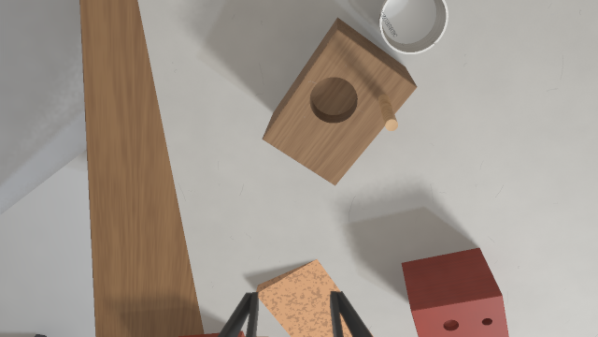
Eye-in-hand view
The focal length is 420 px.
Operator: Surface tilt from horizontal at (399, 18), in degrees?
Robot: 0 degrees
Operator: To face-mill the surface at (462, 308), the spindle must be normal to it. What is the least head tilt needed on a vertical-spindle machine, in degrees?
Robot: 0 degrees
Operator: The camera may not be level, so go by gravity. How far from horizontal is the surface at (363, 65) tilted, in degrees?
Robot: 0 degrees
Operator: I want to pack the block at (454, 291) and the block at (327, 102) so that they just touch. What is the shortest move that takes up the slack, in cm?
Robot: 12 centimeters
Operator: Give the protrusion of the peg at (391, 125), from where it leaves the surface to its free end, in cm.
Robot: 4 centimeters
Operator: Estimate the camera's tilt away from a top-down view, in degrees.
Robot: 27 degrees
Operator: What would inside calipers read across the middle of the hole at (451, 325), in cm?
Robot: 1 centimeter
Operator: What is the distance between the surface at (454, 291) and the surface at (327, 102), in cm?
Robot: 18 centimeters
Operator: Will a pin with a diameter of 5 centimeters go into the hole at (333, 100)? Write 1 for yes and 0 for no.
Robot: 0
